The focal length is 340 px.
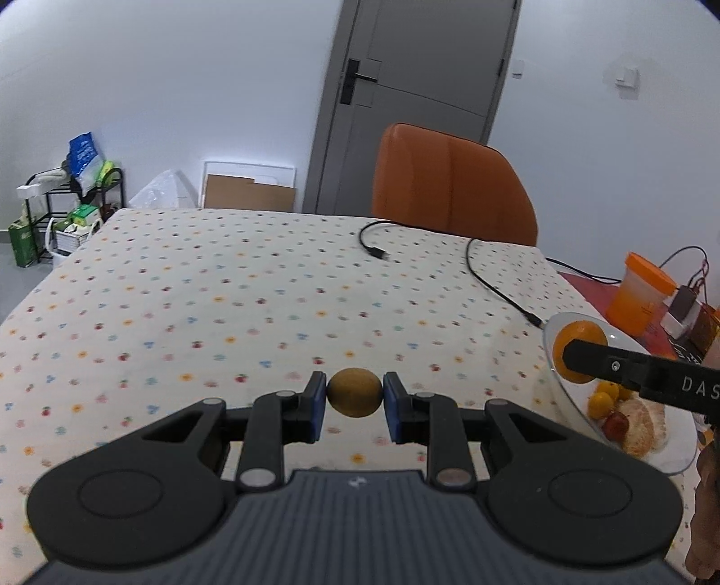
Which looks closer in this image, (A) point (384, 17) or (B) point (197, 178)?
(A) point (384, 17)

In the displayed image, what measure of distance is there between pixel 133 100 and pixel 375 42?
1214 millimetres

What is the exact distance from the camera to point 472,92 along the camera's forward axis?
1407 mm

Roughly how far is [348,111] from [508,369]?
4.918 feet

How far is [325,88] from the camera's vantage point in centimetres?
132.9

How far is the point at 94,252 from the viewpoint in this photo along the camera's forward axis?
0.283 metres

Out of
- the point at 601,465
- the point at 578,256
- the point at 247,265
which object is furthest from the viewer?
the point at 578,256

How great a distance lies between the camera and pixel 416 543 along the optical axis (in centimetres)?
4.2

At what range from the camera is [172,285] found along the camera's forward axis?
0.884 ft

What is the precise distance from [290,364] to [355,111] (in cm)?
151.4

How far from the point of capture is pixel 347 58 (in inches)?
49.46

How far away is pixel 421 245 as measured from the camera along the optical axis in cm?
44.9

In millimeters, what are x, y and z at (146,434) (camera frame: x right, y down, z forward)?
(-54, 35, 69)

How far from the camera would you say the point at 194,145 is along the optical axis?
4.512ft

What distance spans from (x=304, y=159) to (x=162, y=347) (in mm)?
1500

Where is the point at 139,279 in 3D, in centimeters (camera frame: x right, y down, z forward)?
(-20.4, -2.0, 26.6)

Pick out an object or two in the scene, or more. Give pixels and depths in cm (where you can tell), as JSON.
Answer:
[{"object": "orange chair", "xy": [450, 184], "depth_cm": 66.2}, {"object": "orange-lidded jar", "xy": [641, 293], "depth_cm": 36.3}, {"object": "small brown-green kiwi", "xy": [354, 398], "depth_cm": 13.3}, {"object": "black cable", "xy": [499, 294]}, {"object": "dotted tablecloth", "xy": [224, 306], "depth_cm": 26.3}]

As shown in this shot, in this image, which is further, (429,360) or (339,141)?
(339,141)
